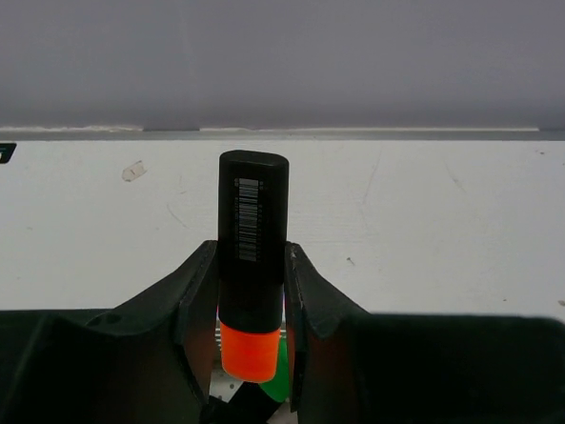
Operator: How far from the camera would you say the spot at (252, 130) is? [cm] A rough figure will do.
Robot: 50 centimetres
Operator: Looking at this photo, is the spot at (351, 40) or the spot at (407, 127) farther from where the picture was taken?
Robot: The spot at (407, 127)
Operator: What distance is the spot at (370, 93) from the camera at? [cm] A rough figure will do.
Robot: 47 centimetres
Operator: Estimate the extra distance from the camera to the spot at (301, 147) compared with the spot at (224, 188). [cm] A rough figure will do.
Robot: 34 centimetres
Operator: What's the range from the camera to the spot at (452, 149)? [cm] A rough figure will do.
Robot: 48 centimetres
